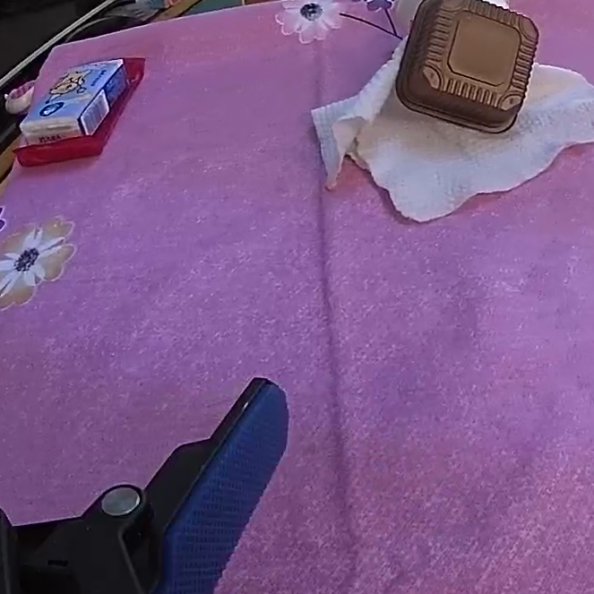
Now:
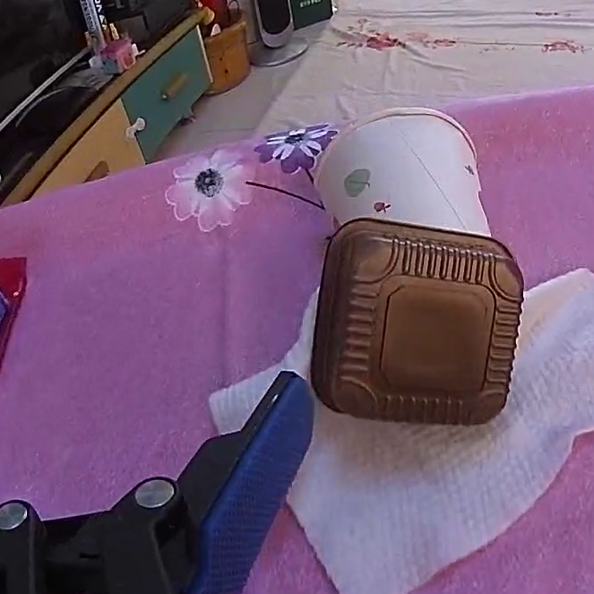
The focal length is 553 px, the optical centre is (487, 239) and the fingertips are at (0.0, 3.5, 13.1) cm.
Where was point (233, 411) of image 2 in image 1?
[330, 116]
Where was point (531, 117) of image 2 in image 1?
out of view
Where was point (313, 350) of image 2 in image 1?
[399, 66]
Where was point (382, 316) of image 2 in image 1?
[452, 37]
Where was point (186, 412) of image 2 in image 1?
[288, 128]
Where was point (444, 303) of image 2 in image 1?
[490, 34]
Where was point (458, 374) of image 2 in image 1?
[494, 78]
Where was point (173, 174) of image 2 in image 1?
[282, 6]
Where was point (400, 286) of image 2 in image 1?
[465, 20]
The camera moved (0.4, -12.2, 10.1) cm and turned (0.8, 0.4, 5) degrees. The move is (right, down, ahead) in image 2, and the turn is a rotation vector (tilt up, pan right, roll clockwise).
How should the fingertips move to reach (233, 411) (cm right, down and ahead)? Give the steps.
Match in image 1: (330, 116)
Lens distortion: too large to triangulate
Depth ≈ 18.9 cm
Right of the camera ≈ -9.8 cm
Down from the camera ≈ 6.6 cm
From the fingertips = (right, down, depth) - fingertips = (-9.8, 6.6, 18.9) - (0.0, 3.5, 13.1) = (-9.8, 3.1, 5.8) cm
Between the fingers? no
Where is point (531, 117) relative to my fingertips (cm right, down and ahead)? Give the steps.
Match in image 1: out of view, so can't triangulate
Depth ≈ 31.9 cm
Right of the camera = (x - centre x) * depth / focal length = (531 - 487) * 31.9 / 553 = 2.5 cm
Down from the camera = (y - centre y) * depth / focal length = (117 - 239) * 31.9 / 553 = -7.0 cm
From the fingertips = (right, down, depth) - fingertips = (2.5, -7.0, 31.9) - (0.0, 3.5, 13.1) = (2.5, -10.5, 18.8) cm
Between the fingers? no
